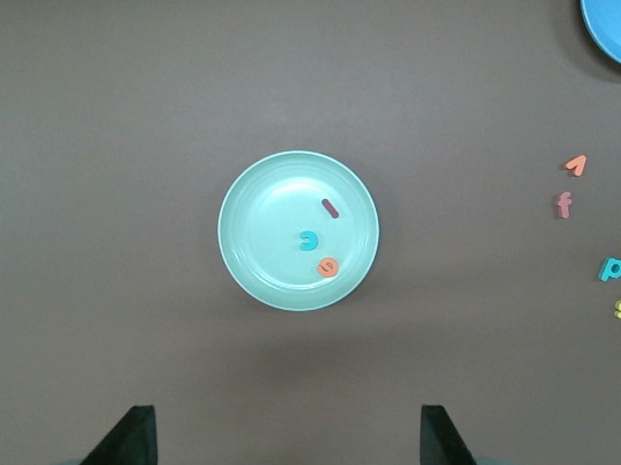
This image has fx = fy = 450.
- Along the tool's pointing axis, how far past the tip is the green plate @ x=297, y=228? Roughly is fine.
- approximately 41 cm
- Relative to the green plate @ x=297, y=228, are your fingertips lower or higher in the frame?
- lower
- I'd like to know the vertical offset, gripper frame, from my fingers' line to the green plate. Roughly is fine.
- up by 5 cm
